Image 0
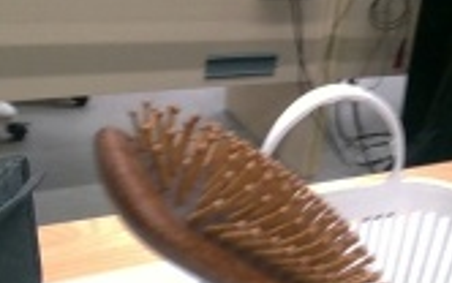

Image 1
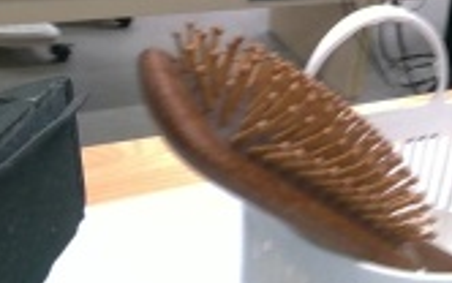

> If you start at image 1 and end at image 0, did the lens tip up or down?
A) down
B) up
B
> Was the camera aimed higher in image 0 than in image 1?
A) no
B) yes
B
